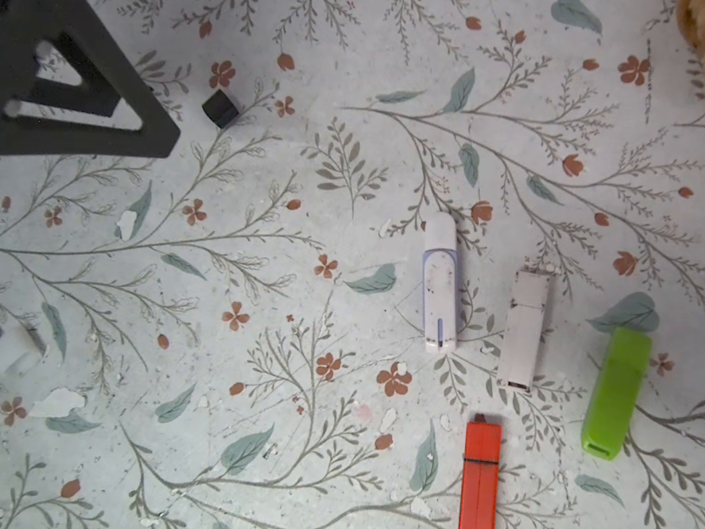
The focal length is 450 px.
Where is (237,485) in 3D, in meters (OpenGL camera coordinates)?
(-0.056, -0.106, -0.240)

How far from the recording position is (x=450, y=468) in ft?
0.684

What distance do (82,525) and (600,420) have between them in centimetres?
26.9

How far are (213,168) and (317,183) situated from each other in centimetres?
6.3

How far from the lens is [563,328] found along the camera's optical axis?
20.7cm

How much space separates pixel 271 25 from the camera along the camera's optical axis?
299 millimetres

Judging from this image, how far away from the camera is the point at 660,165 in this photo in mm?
210

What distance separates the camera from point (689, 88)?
214 mm

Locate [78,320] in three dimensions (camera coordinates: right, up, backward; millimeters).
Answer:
(-147, -32, -291)

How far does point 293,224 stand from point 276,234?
1.1cm

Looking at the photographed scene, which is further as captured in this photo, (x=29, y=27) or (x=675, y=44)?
(x=675, y=44)

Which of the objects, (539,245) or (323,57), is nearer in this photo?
(539,245)

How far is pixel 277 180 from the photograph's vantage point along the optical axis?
27.4 centimetres

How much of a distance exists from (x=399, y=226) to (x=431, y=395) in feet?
0.280

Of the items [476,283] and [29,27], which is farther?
[476,283]

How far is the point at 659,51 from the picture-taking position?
0.224 meters

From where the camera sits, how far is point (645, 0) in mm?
232
